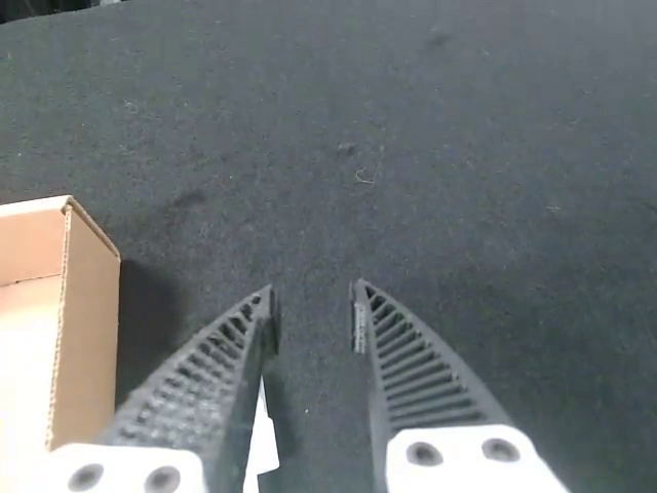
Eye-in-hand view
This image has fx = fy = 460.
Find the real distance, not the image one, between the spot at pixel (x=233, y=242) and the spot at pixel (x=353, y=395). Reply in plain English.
About 0.092 m, straight-line.
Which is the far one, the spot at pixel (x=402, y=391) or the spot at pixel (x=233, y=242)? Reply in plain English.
My answer is the spot at pixel (x=233, y=242).
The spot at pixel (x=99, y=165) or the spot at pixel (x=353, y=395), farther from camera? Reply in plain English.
Looks like the spot at pixel (x=99, y=165).
